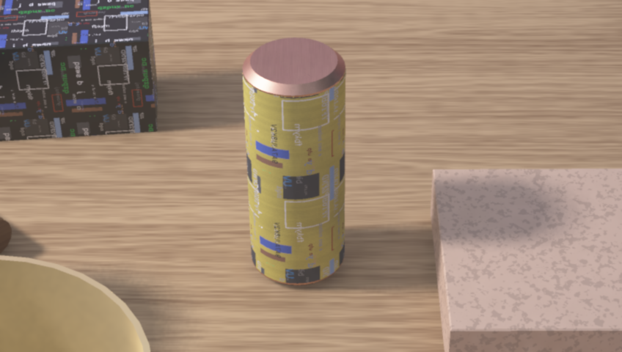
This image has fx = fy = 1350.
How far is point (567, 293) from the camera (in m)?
0.696
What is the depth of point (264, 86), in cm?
67.7
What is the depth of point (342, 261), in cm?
76.1
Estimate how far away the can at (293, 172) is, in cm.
76.0
